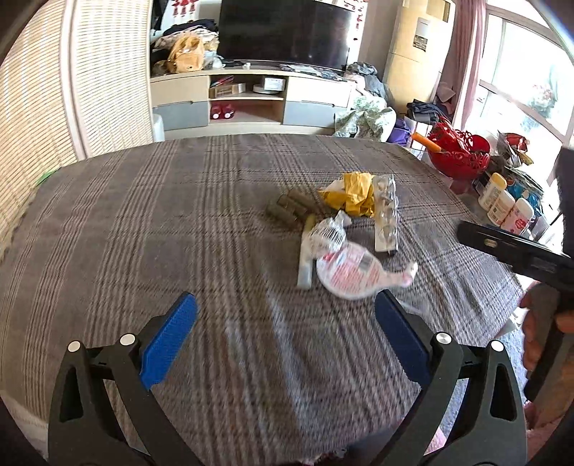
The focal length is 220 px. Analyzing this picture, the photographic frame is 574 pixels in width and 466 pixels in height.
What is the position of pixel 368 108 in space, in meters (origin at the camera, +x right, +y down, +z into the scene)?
(0.603, -0.932, 1.401)

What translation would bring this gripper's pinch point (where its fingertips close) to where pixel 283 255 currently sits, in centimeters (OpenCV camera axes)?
(-0.5, -1.0, 9.9)

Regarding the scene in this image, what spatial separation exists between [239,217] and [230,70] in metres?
1.31

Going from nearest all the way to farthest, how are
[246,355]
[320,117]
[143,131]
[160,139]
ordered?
1. [246,355]
2. [143,131]
3. [160,139]
4. [320,117]

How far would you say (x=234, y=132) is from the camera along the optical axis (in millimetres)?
1364

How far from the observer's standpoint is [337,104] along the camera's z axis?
1.34 meters

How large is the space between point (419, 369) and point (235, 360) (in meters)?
0.14

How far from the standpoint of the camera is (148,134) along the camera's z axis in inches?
31.37

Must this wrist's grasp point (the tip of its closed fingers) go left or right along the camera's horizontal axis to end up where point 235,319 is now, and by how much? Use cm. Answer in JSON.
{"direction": "left", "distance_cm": 4.5}

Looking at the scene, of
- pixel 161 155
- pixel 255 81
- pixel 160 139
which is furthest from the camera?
pixel 255 81

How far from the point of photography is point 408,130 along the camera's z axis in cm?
135.5

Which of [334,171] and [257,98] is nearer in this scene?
[334,171]

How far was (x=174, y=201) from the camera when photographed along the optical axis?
268mm

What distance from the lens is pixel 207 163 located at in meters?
0.34

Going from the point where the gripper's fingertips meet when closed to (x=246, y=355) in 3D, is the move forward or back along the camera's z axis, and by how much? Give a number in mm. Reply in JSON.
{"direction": "forward", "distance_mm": 23}

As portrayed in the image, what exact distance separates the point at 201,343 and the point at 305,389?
0.09m

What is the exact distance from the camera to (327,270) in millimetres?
203

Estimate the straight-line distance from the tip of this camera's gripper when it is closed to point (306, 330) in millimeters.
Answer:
69

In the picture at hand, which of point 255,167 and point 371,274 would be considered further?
point 255,167

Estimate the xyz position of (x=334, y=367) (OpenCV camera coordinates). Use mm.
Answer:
(37, 111, 154)

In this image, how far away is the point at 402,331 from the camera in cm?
7.7

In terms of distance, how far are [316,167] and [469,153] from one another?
43.3 centimetres

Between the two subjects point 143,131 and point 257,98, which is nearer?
point 143,131

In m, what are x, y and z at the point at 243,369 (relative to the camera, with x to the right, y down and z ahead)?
(-0.035, 0.107, 0.145)

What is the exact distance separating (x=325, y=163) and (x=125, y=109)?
783 mm

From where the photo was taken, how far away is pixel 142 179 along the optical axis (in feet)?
0.97

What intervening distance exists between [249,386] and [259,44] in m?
1.86
